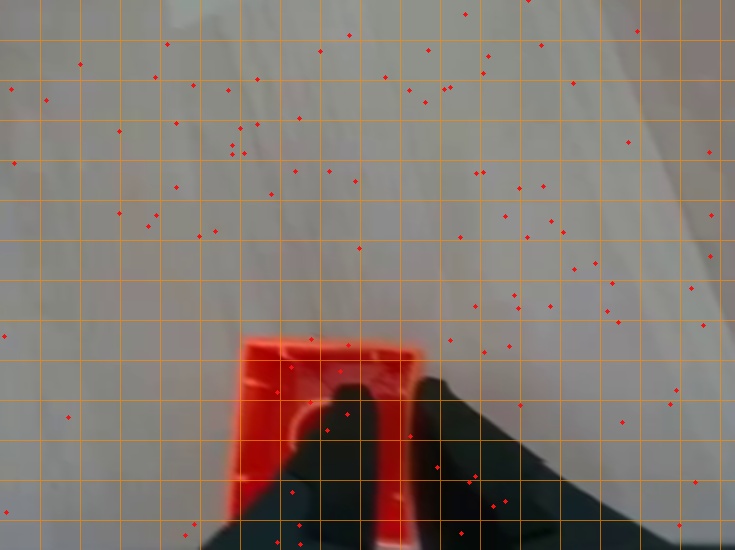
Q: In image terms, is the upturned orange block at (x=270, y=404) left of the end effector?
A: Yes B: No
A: A
